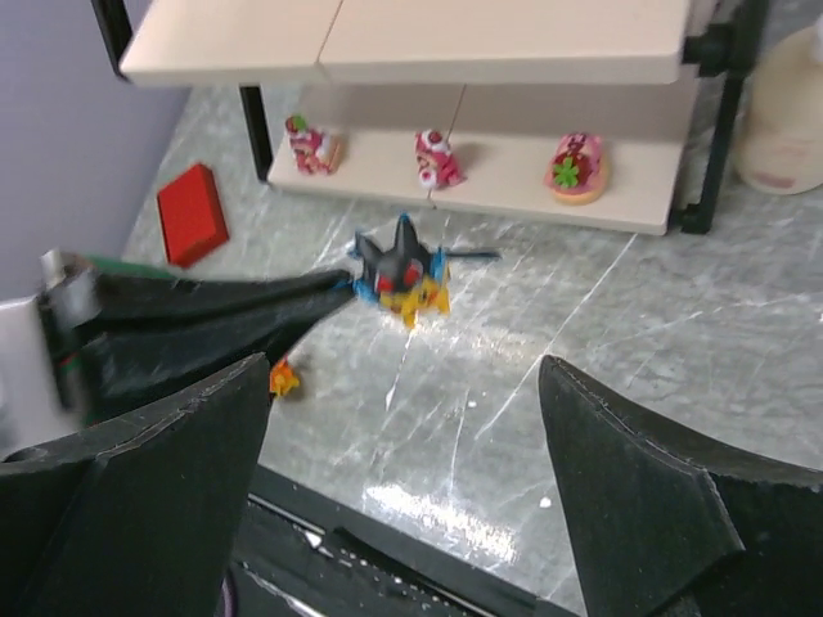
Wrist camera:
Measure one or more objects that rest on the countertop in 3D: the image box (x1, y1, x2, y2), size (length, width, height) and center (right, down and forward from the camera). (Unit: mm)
orange toy figurine: [544, 132, 610, 206]; [61, 43, 84]; [154, -119, 449] mm
orange toy figurine: [285, 114, 342, 175]; [43, 39, 96]; [-109, -181, 584] mm

